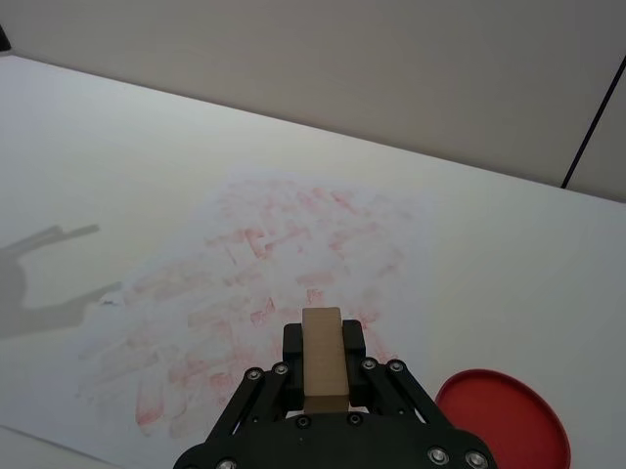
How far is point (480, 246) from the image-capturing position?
322 millimetres

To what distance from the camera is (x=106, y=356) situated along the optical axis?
0.712 ft

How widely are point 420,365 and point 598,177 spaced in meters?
0.334

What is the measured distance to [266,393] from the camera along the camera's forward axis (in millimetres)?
132

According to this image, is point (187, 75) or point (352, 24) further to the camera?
point (187, 75)

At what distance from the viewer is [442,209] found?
363 mm

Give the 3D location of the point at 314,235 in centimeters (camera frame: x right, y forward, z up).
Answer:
(-0.1, 32.0, -0.1)

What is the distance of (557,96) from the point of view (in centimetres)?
38.8

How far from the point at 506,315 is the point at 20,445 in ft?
0.931

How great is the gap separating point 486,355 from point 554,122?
295mm

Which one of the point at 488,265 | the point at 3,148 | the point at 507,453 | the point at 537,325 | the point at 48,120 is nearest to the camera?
the point at 507,453

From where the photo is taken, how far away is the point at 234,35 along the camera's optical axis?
0.500 meters

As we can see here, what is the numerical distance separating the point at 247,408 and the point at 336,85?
1.408ft

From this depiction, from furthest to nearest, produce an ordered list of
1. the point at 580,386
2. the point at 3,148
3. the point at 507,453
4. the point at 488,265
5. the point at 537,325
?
1. the point at 3,148
2. the point at 488,265
3. the point at 537,325
4. the point at 580,386
5. the point at 507,453

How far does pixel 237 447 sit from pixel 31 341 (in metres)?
0.189

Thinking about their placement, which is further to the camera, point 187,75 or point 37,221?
point 187,75

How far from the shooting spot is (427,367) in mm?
224

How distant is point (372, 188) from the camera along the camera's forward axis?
1.274 ft

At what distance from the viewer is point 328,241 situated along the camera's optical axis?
315 mm

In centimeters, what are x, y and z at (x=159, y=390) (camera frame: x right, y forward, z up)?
(-8.2, 20.2, -8.3)

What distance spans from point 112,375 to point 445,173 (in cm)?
36.3

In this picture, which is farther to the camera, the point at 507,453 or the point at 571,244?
the point at 571,244

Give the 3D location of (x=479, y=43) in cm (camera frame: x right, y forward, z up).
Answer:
(16.9, 39.1, 19.7)
